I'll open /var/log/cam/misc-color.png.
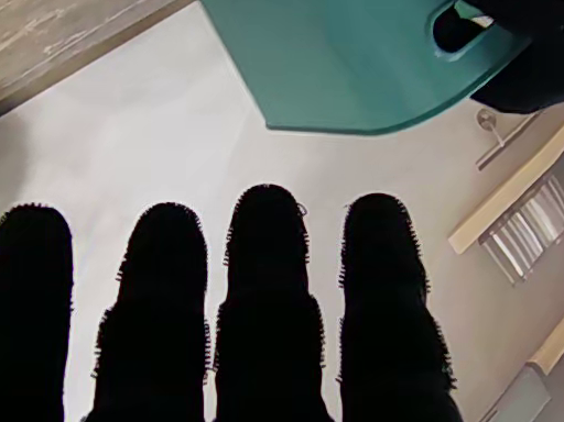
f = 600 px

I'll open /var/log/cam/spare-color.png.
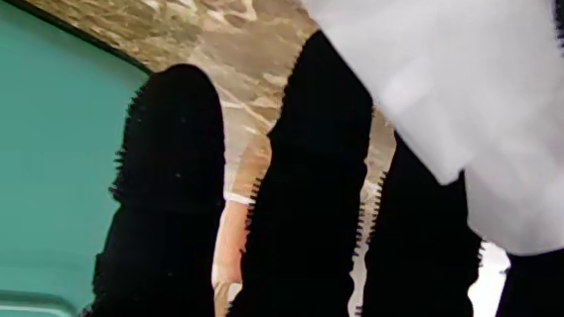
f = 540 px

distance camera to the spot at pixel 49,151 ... 0.20 meters
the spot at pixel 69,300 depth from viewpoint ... 0.20 meters
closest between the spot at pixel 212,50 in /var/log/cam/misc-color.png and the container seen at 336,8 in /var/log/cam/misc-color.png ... The container seen at 336,8 in /var/log/cam/misc-color.png
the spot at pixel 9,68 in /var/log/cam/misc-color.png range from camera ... 0.44 meters
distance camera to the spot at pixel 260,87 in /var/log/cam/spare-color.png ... 0.23 meters
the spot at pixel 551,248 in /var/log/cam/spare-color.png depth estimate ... 0.09 meters
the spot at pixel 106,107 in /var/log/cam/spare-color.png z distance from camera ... 0.22 meters
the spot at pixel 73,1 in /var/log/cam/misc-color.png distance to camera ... 0.37 meters
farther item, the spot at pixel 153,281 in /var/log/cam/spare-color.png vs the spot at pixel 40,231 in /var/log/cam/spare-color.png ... The spot at pixel 40,231 in /var/log/cam/spare-color.png
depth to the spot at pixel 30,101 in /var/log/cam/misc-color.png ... 0.59 meters
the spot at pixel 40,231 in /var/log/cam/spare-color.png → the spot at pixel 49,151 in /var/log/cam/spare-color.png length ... 0.03 meters
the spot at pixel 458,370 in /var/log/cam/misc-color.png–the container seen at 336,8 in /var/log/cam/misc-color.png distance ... 0.56 meters
